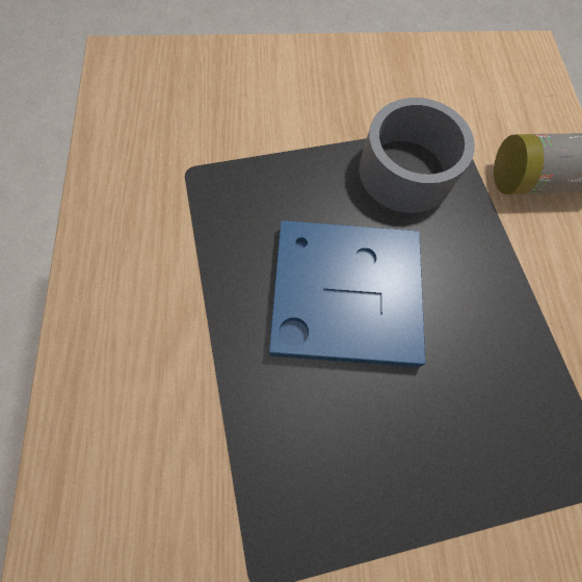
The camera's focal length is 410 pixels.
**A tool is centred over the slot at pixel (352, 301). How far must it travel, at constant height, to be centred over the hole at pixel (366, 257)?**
Approx. 4.3 centimeters.

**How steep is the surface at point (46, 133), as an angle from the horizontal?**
Approx. 0°.

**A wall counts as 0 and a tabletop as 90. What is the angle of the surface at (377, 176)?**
Approx. 0°.

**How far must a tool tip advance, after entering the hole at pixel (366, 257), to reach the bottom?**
Approx. 0.5 centimeters.

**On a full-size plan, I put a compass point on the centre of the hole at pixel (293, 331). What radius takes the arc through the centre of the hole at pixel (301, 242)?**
Approx. 8.1 centimeters.

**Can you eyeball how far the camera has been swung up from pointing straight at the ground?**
Approx. 20°.

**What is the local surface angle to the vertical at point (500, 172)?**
Approx. 0°.

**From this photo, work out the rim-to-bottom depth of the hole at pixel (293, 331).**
Approx. 0.9 centimeters.

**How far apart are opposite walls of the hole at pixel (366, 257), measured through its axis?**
Approx. 1.9 centimeters.

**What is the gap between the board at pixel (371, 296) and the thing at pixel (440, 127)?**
Approx. 2.7 centimeters.

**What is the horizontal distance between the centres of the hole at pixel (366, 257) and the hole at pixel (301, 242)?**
Approx. 5.8 centimeters.

